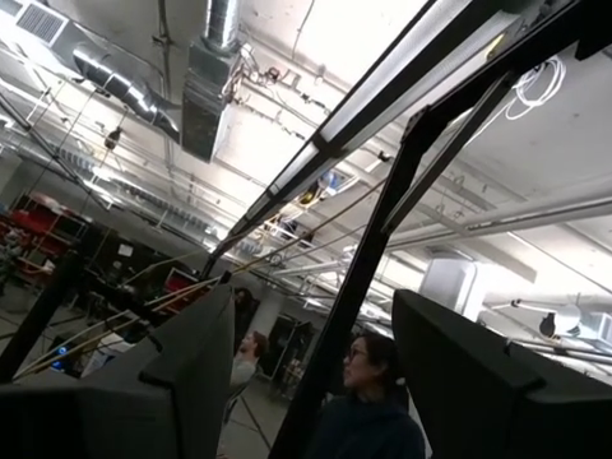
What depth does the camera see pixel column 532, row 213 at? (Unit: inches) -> The distance between the lens and pixel column 532, row 213 is 114.1 in.
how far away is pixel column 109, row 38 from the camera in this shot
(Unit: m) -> The distance from the camera to pixel column 109, row 38 is 3.431 m.
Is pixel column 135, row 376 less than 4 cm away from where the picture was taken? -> Nope
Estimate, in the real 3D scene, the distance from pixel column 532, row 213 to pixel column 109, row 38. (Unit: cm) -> The distance separating pixel column 532, row 213 and pixel column 109, row 38 is roughly 361.1 cm.
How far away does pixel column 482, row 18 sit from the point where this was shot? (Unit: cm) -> Seen from the camera, pixel column 482, row 18 lies at a depth of 108.8 cm.
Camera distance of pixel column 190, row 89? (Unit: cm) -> The camera sees pixel column 190, row 89 at a depth of 301.9 cm.
